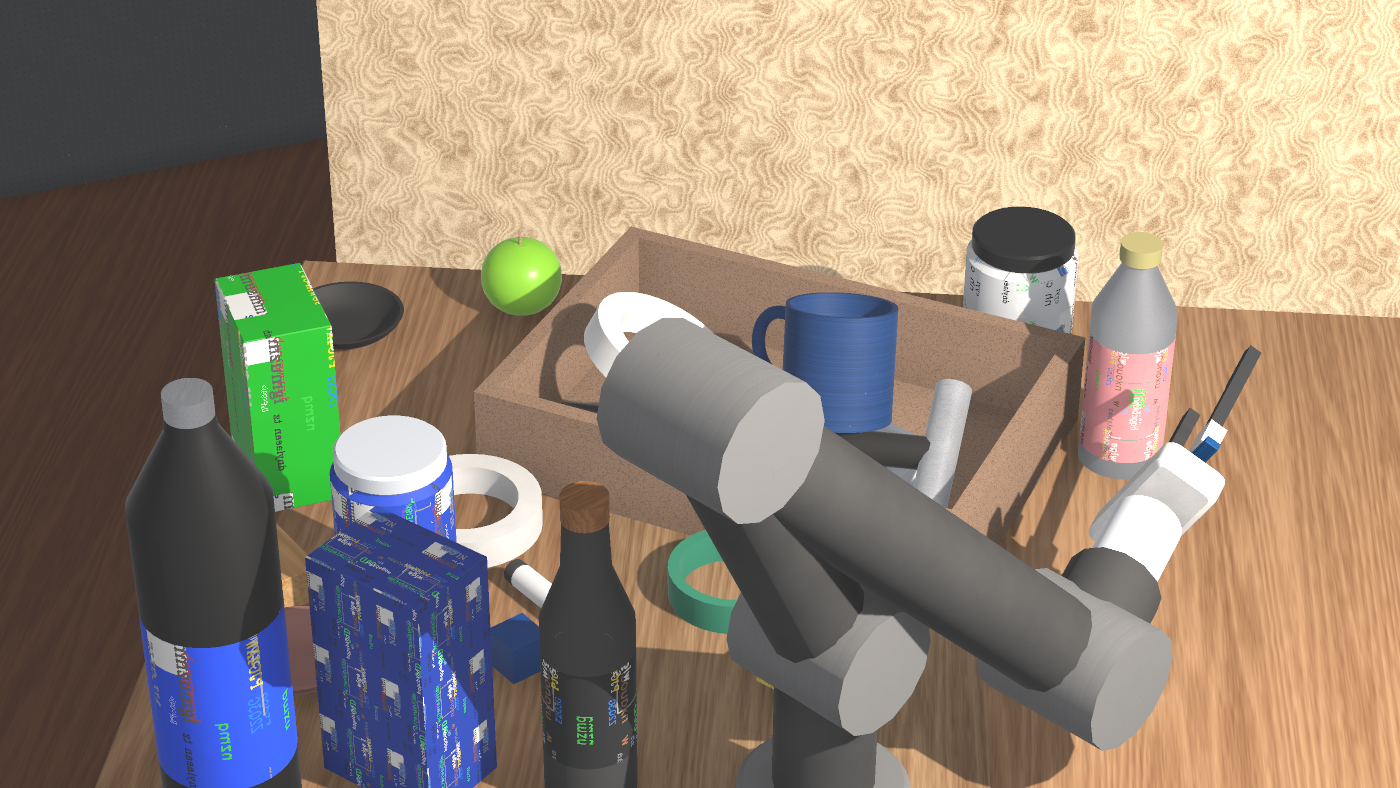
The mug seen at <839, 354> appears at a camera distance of 2.1 m.
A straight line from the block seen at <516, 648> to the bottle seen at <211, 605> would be 0.3 m long.
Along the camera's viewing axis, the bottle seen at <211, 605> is 1.7 m out.
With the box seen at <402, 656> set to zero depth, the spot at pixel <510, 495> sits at 0.3 m.
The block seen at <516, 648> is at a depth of 1.9 m.
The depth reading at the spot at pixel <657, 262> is 2.3 m.
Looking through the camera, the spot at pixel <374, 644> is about 1.8 m away.
